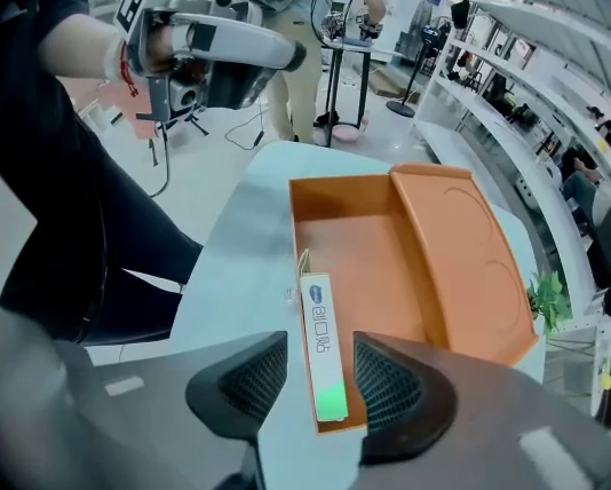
Along the camera's viewing axis, the spot at (248, 205) is 23.8 centimeters out.
Of the spot at (233, 129) and the spot at (264, 151), the lower depth value goes to the spot at (264, 151).
Checking the spot at (240, 215) against the spot at (372, 134), the one with less depth is the spot at (240, 215).
Looking at the spot at (449, 119) and the spot at (336, 163), the camera sits closer to the spot at (336, 163).
distance from the spot at (248, 205) to the spot at (264, 151) is roughly 12.2 centimeters
Between the spot at (372, 134) and the spot at (336, 163), the distance is 157.9 centimeters.
